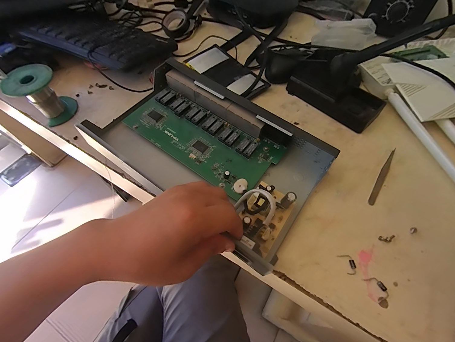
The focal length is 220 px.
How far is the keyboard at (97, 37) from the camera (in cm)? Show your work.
Opposite edges: (18, 31), (177, 49)
Real size across the line of sight ≈ 31.5 cm
Size in pixels = sqrt((177 - 18)^2 + (49 - 31)^2) = 160 px
Depth = focal length * real size / size in pixels = 220 * 31.5 / 160 = 43.3 cm
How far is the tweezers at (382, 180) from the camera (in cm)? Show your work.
Opposite edges: (394, 148), (370, 205)
Real size across the line of sight ≈ 8.6 cm
Size in pixels = sqrt((394 - 370)^2 + (205 - 148)^2) = 62 px
Depth = focal length * real size / size in pixels = 220 * 8.6 / 62 = 30.5 cm
